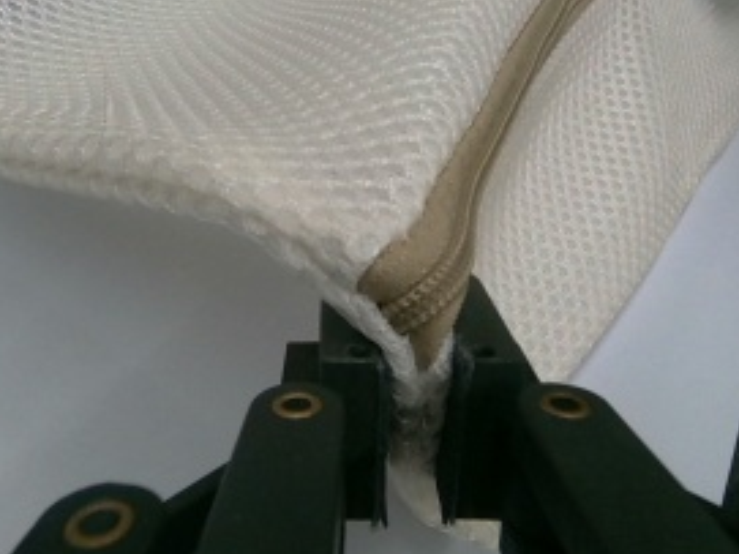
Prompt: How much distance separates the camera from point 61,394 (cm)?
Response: 14.9 cm

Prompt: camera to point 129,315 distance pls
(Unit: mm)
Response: 159 mm

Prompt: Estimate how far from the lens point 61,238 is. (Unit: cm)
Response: 17.6 cm

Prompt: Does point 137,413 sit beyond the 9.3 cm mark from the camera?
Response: yes

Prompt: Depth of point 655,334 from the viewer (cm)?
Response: 17.9 cm

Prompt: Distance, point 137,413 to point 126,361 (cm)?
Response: 1.5 cm

